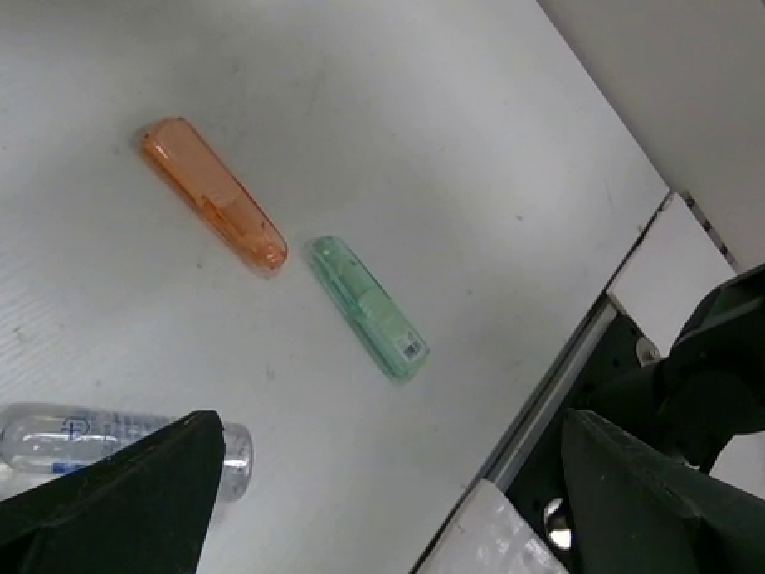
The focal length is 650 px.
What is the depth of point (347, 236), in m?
0.36
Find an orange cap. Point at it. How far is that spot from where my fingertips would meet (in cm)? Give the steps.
Where the fingertips would meet: at (387, 423), depth ~ 14.9 cm
Orange cap: at (213, 194), depth ~ 30.5 cm
Forward = object depth - fingertip depth = 30.5 - 14.9 = 15.6 cm
Right of the fingertips ~ -8.8 cm
Down from the fingertips ~ -9.1 cm
Total distance = sqrt(forward**2 + right**2 + down**2) = sqrt(15.6**2 + (-8.8)**2 + (-9.1)**2) = 20.1 cm
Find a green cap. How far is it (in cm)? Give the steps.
Position in the image: (370, 304)
Edge pixels: (313, 239), (416, 373)
Apparent size = sqrt((416 - 313)**2 + (373 - 239)**2) = 169 px
Actual size ~ 8.9 cm
Distance = focal length * actual size / apparent size = 650 * 8.9 / 169 = 34.2 cm
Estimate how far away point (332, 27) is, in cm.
41.2
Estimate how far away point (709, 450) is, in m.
0.34
